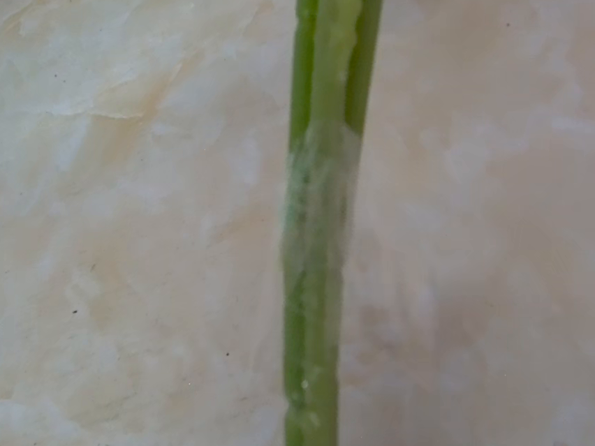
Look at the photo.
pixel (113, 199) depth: 19.9 cm
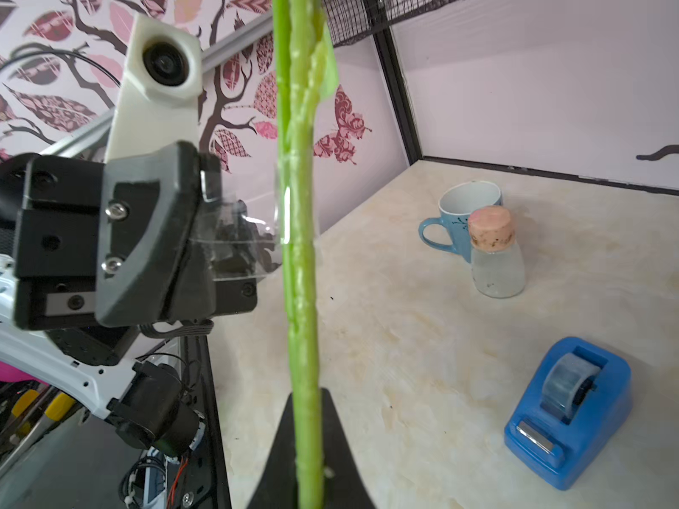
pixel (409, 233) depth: 61.8 cm
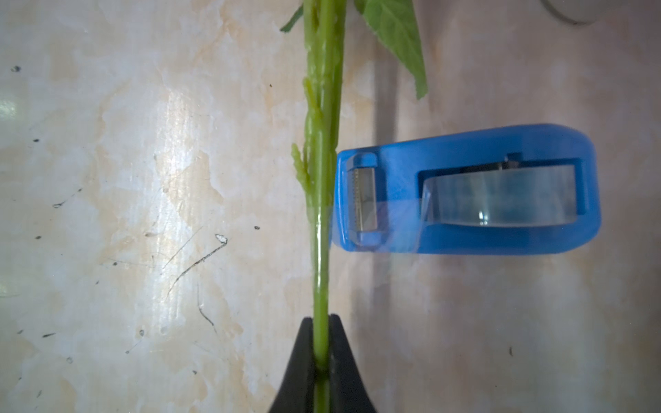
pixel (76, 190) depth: 13.1 cm
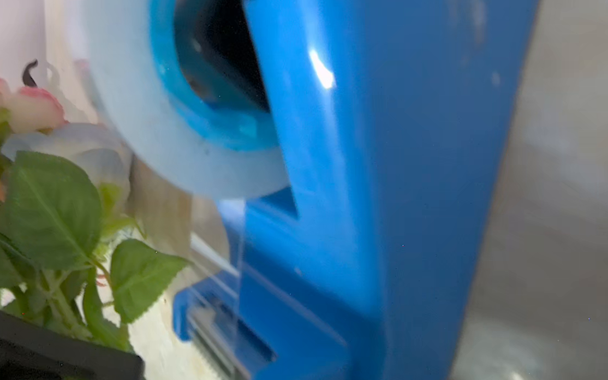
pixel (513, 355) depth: 7.6 cm
